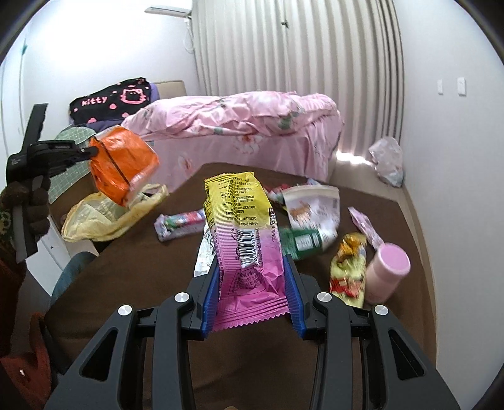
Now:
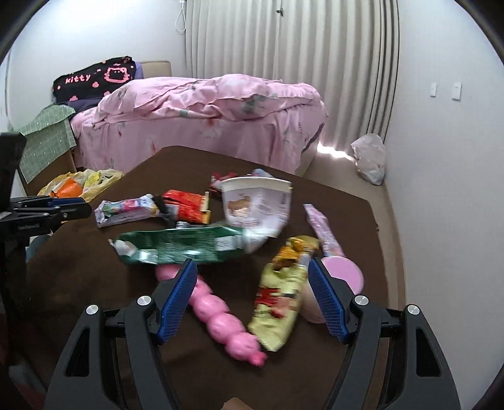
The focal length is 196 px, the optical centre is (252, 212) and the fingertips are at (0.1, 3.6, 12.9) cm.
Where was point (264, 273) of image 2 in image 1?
[331, 266]
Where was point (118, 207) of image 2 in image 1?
[181, 219]
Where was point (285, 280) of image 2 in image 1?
[350, 270]
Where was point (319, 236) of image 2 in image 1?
[365, 233]
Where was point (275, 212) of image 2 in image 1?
[329, 215]
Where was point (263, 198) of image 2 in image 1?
[320, 204]
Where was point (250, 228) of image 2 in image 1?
[316, 230]
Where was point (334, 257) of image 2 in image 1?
[388, 245]
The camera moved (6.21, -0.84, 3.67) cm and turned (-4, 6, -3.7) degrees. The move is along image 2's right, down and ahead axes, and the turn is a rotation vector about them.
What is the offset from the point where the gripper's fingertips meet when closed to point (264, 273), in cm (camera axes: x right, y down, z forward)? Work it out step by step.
Match in image 1: (331, 266)
Lens distortion: too large to triangulate
Depth by eye ≈ 22.0 cm
Right of the camera ≈ 1.4 cm
Down from the camera ≈ 7.1 cm
Offset = (right, down, depth) - fingertips = (1.4, 7.1, 22.0) - (0.1, 3.6, 12.9) = (1.3, 3.5, 9.1) cm
Is that point where the fingertips would close? no
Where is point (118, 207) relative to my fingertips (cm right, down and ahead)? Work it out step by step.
Match in image 1: (181, 219)
Lens distortion: too large to triangulate
Depth by eye ≈ 25.1 cm
Right of the camera ≈ -20.7 cm
Down from the camera ≈ -0.8 cm
Offset = (right, down, depth) - fingertips = (-20.7, -0.8, 25.1) - (0.1, 3.6, 12.9) = (-20.8, -4.4, 12.2) cm
Is that point where the fingertips would close? no
